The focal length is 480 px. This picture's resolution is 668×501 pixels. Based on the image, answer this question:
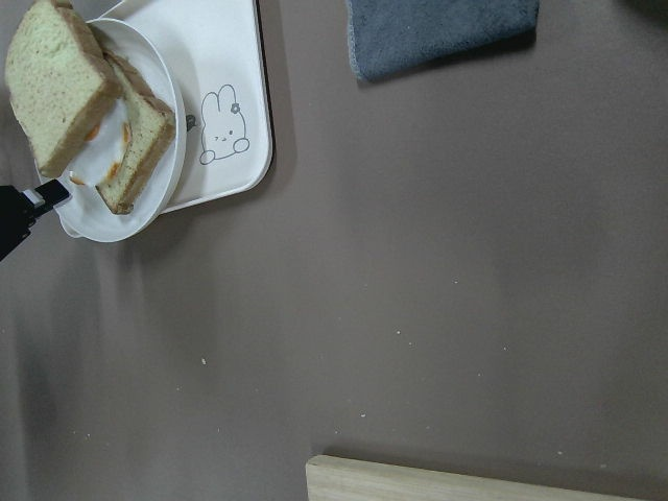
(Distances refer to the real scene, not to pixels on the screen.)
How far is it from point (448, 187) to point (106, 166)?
1.061 feet

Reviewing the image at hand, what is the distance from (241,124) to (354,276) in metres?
0.17

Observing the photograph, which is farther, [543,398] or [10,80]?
[10,80]

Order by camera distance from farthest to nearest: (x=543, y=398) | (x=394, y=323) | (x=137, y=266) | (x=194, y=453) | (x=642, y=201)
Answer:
(x=137, y=266) → (x=194, y=453) → (x=394, y=323) → (x=543, y=398) → (x=642, y=201)

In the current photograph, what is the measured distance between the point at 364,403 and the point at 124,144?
31.1cm

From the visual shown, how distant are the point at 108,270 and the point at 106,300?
3.2cm

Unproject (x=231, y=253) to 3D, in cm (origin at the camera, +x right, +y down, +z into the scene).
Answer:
(-9.1, 0.4, 42.3)

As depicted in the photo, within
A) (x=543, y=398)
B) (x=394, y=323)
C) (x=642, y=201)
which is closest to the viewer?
(x=642, y=201)

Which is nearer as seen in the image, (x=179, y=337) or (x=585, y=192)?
(x=585, y=192)

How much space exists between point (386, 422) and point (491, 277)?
12.8cm

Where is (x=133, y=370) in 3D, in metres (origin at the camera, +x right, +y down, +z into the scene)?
(-0.208, 0.124, 0.495)

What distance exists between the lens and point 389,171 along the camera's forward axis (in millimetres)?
341

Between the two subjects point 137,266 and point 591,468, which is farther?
point 137,266

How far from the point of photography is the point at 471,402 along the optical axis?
31.1cm

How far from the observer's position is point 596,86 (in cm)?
27.3

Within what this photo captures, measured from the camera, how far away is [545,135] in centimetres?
28.7

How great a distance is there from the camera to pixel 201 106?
0.44 metres

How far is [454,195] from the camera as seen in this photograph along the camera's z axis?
0.32 metres

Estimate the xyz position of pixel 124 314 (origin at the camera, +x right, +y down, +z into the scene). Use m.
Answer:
(-0.219, 0.069, 0.503)

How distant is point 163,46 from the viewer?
1.533ft

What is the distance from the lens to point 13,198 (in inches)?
16.98

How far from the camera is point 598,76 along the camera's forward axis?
272 mm

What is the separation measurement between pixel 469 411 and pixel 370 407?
0.07 metres
